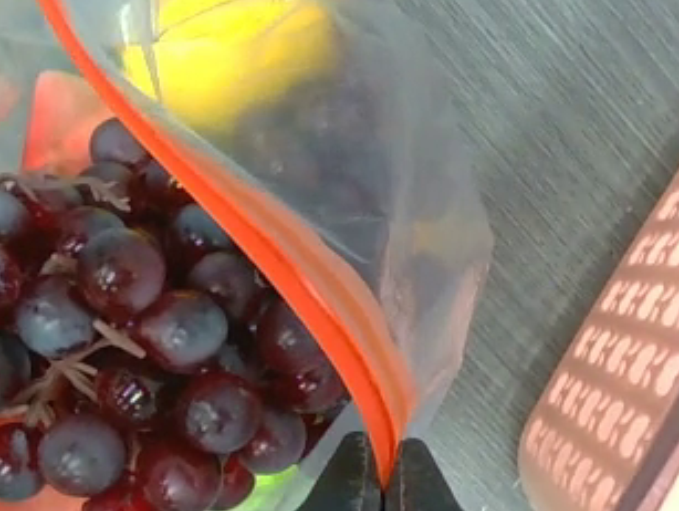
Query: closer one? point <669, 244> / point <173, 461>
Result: point <173, 461>
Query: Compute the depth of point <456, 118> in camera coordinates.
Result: 370 mm
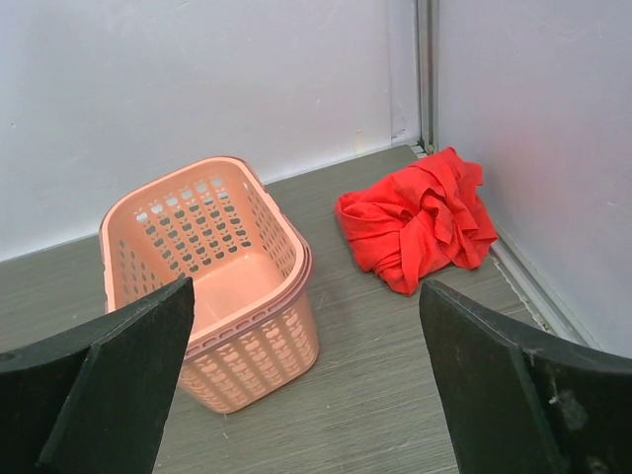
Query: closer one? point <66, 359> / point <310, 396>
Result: point <66, 359>
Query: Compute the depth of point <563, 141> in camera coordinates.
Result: 404 mm
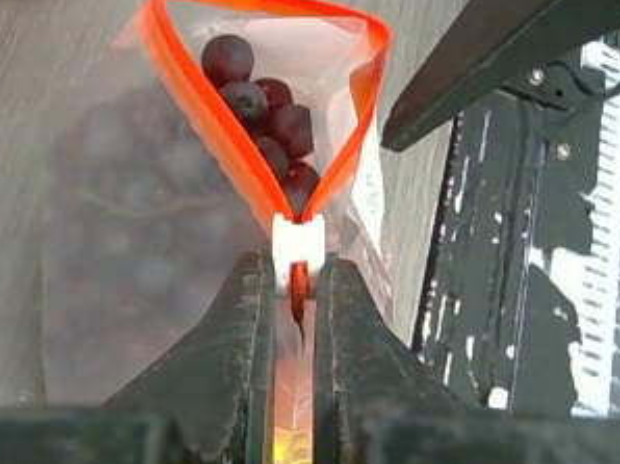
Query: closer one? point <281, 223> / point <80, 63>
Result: point <281, 223>
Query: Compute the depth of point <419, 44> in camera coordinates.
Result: 552 mm
